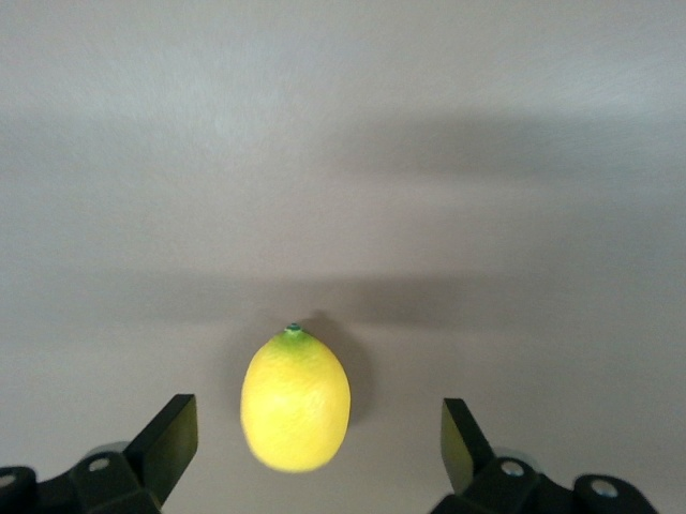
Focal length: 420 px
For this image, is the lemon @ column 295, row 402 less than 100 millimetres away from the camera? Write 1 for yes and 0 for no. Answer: 0
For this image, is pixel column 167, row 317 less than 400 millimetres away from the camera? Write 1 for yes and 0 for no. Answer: 1
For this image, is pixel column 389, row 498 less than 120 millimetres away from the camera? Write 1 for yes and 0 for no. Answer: 0
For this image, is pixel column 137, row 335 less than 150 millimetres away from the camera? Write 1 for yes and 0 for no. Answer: 0
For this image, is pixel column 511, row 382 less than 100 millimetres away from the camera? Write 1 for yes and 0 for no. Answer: 0
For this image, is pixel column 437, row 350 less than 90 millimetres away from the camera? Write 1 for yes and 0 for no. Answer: 0
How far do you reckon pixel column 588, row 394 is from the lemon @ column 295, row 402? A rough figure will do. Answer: 162 millimetres
